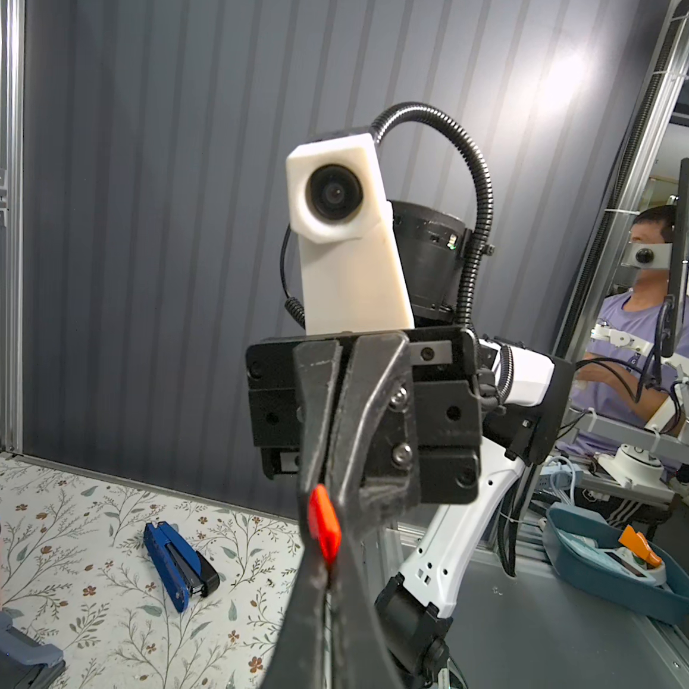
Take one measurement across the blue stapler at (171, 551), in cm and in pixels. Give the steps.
Actual size ≈ 12.5 cm
Edge pixels: (155, 526), (199, 594)
Size in pixels = √((199 - 155)² + (594 - 526)²) = 81 px
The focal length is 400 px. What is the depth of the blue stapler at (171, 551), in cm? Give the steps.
Depth = focal length · actual size / size in pixels = 400 · 12.5 / 81 = 61.7 cm
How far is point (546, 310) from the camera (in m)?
0.70
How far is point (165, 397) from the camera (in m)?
0.79
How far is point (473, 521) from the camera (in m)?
0.47
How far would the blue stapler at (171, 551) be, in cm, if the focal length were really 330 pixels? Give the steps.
Depth = focal length · actual size / size in pixels = 330 · 12.5 / 81 = 50.9 cm
